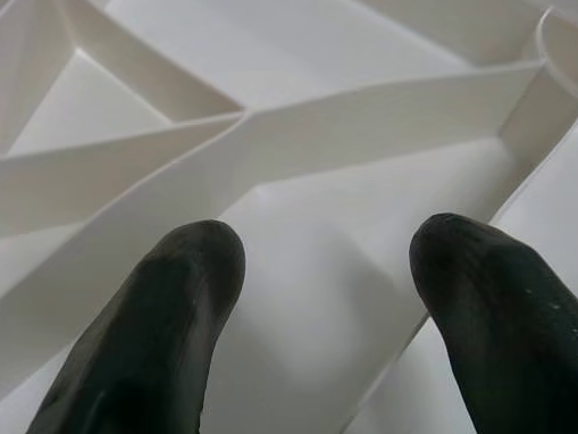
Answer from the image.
The distance from the camera to the surface at (411, 27) exceeds that to the surface at (253, 183) by 3.6 cm.
The straight-line distance between the ribbed underside seen at (295, 285) and the surface at (253, 183) is 3.6 cm.
The depth of the ribbed underside seen at (295, 285) is 13.1 cm.
